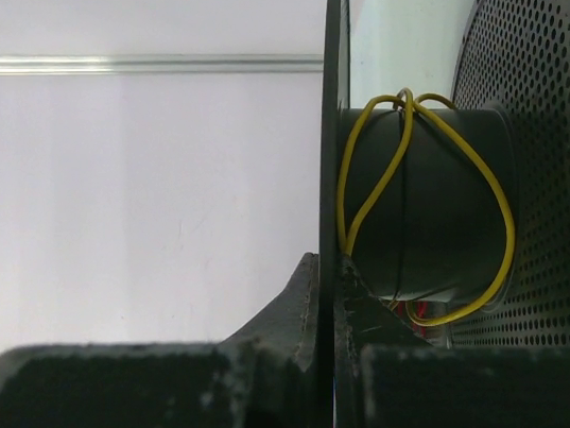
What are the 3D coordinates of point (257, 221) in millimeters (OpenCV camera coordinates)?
(-54, 15, 938)

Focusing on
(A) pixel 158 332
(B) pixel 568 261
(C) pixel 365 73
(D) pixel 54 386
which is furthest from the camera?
(A) pixel 158 332

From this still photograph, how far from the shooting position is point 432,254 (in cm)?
16.8

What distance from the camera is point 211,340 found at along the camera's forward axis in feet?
3.063

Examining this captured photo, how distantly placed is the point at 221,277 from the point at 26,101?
0.518 m

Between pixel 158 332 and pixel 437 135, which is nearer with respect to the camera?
pixel 437 135

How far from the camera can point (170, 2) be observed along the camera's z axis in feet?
2.337

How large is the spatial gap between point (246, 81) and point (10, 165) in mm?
491

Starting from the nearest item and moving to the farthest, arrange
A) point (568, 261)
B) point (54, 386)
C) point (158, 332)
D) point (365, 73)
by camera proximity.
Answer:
point (54, 386), point (568, 261), point (365, 73), point (158, 332)

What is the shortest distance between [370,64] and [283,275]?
47.8cm

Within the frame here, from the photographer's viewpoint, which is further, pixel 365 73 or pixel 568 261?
pixel 365 73

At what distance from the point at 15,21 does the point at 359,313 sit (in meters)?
0.903

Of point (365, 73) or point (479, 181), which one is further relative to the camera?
point (365, 73)

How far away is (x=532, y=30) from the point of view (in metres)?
0.147

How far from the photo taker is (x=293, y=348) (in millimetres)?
74

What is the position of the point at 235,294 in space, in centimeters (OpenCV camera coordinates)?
(-9.8, 16.2, 93.5)

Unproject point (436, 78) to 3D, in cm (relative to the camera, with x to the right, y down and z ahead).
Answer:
(11.6, -10.4, 33.8)

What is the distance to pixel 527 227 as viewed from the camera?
0.152m

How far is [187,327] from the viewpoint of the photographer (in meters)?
0.935

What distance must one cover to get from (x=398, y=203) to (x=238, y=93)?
32.58 inches

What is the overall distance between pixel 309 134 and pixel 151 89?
33.0 centimetres

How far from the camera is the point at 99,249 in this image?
3.081 ft

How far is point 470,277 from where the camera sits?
0.567ft
